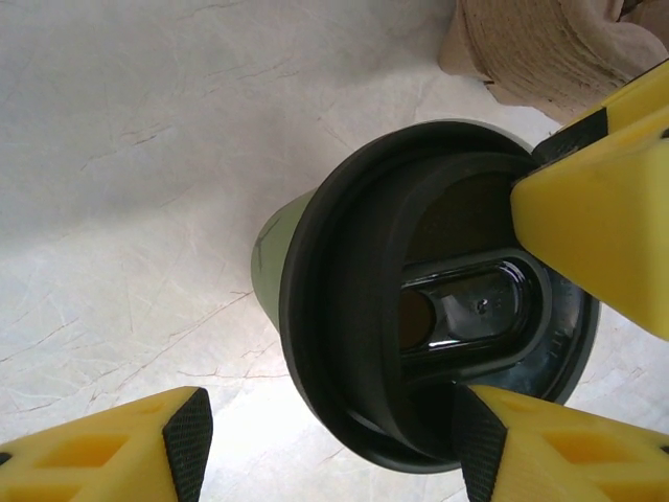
Tell me the distance from the viewpoint to the spot at (395, 173). (in cm) Tell me briefly.
Answer: The range from the camera to the spot at (395, 173) is 9.1 cm.
Please report the distance between the lens and the spot at (254, 402). (in cm) Tell me briefly.
Answer: The distance from the camera to the spot at (254, 402) is 19.7 cm.
distance from camera to the spot at (665, 314) in cm? Tell me briefly.
Answer: The camera sees the spot at (665, 314) at a depth of 6.6 cm.
Find the real distance, not the image one, between the spot at (258, 228) and the spot at (75, 116). (in cm) Tell me briefly.
Answer: A string stretched from the spot at (258, 228) to the spot at (75, 116) would measure 8.6 cm.
How far away does the spot at (258, 228) sit from the point where this was shot in cm? Tell me briefly.
Answer: The z-distance from the camera to the spot at (258, 228) is 19.3 cm.
